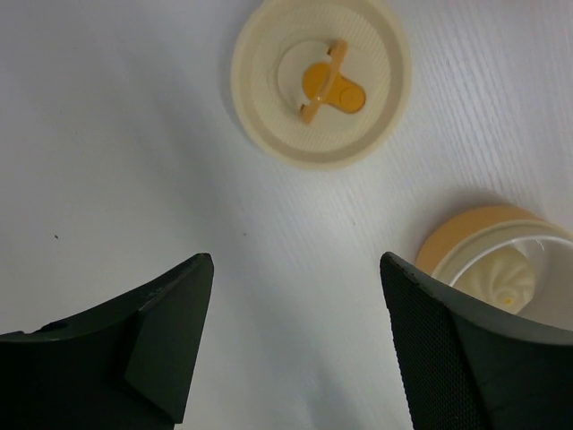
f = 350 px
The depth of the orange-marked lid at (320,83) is 0.214 meters.
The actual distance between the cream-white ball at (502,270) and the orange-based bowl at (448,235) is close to 0.042 meters.
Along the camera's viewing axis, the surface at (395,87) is 0.222 meters out.
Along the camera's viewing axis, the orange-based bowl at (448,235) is 0.251 meters out.
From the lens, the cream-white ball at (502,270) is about 0.238 meters away.
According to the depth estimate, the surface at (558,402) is 0.052 meters from the camera.
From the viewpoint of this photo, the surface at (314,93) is 0.219 meters away.
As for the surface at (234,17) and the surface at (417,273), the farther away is the surface at (234,17).
